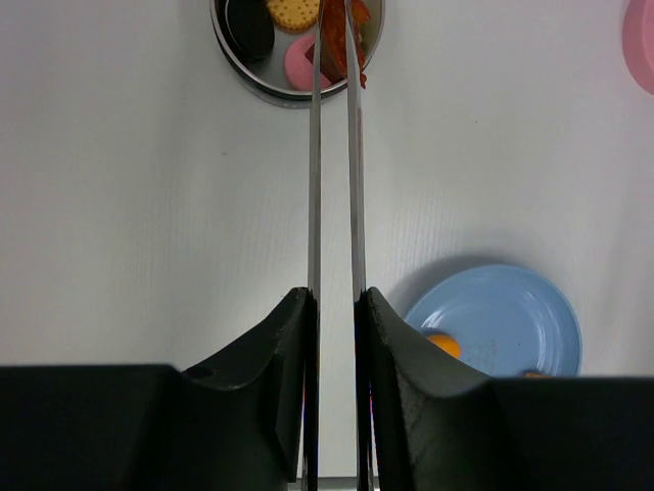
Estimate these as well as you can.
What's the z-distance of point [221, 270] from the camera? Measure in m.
0.349 m
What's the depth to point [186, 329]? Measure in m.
0.352 m
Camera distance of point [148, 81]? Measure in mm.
318 mm
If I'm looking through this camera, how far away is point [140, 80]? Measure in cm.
31.7 cm
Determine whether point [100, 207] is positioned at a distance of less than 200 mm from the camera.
no
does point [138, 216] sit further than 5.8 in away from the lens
yes
